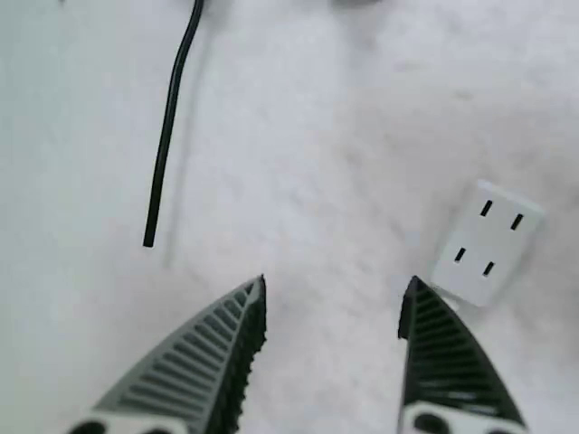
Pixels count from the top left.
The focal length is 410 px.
Operator: Camera-to-twin-outlet block range in millimetres? Leave out the unit.
Robot: 172
Operator: Give me the width of the twin-outlet block, please. Give it in millimetres. Leave out the unit.
Robot: 30
Operator: Next: overall length of the twin-outlet block. Give it in millimetres. Leave out the unit.
Robot: 48
